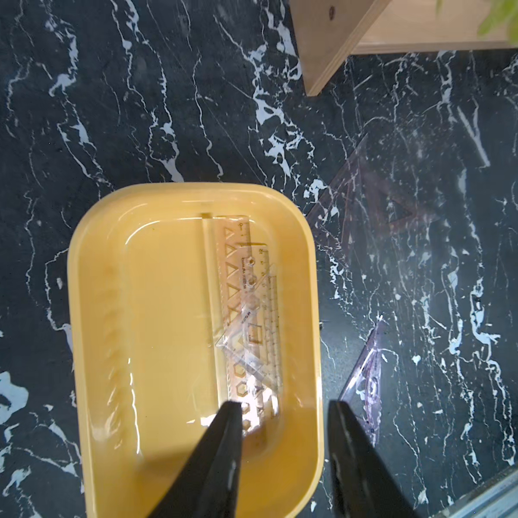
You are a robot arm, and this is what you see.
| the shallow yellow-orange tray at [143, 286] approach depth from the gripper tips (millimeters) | 144 |
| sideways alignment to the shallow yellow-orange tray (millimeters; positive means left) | 121 |
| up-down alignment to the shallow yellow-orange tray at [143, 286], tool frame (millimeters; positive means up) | -46 |
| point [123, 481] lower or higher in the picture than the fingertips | lower |
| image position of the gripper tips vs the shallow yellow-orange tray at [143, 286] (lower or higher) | lower |
